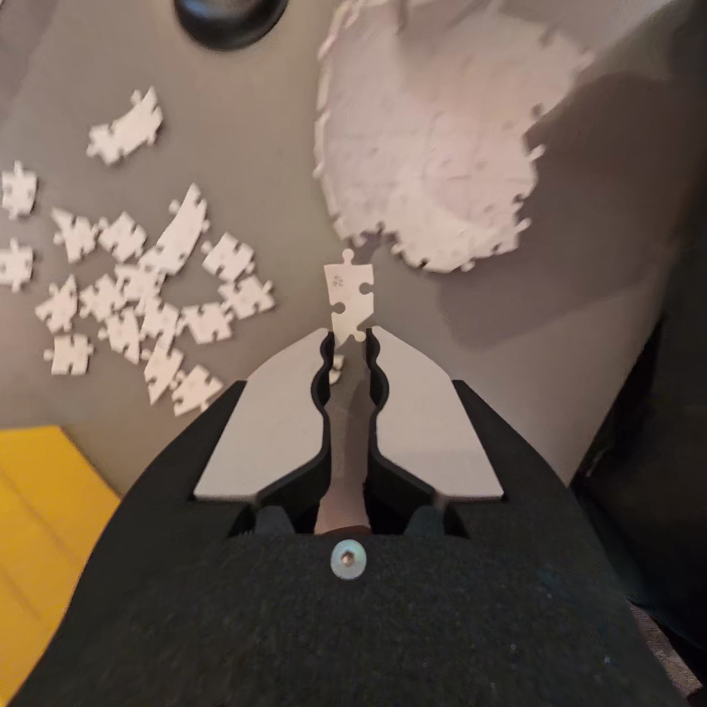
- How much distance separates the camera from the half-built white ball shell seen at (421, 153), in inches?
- 7.4 inches, roughly.
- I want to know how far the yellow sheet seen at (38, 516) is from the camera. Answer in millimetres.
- The depth is 170 millimetres.
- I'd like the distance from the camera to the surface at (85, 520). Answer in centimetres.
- It's about 18.8 centimetres away.
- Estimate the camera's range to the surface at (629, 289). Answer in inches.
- About 7.4 inches from the camera.
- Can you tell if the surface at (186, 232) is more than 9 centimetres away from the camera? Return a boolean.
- True
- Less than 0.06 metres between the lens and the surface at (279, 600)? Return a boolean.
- True
